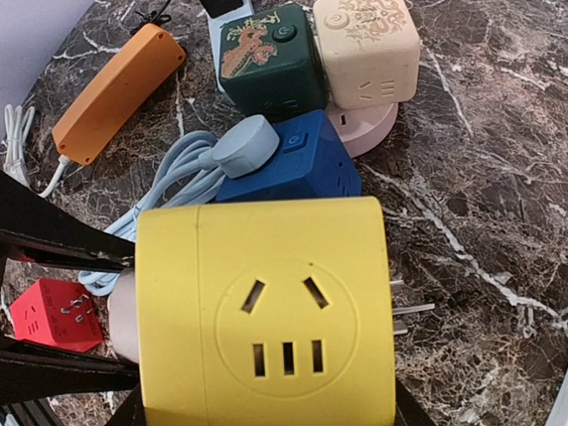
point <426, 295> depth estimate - 20.6 cm.
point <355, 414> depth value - 6.6 cm.
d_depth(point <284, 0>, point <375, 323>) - 23.4 cm.
